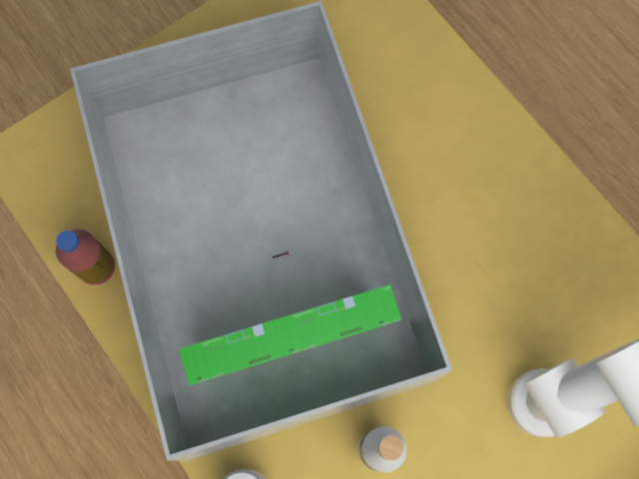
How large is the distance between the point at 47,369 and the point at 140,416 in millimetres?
285

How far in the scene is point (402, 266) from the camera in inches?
45.93

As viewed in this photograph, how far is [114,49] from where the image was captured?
235.4 cm

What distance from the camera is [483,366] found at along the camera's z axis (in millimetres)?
1230

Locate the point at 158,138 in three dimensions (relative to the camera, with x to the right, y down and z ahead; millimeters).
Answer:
(-276, -173, 1332)

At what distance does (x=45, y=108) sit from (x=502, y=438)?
940mm

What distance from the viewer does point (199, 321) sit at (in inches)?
49.03

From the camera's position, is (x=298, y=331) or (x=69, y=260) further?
(x=69, y=260)

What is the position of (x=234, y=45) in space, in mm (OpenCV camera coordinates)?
(-137, -312, 1252)

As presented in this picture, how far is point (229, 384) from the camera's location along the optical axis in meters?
1.218

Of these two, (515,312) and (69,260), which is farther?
(515,312)

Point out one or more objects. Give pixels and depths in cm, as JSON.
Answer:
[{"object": "bottle", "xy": [382, 449], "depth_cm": 97.2}]

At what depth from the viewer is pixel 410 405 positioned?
1213 millimetres

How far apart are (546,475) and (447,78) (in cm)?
68.0

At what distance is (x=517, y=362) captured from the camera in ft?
4.043

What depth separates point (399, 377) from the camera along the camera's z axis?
1222 mm

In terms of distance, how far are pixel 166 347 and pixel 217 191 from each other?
27.3cm

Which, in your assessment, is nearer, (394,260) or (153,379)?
(153,379)
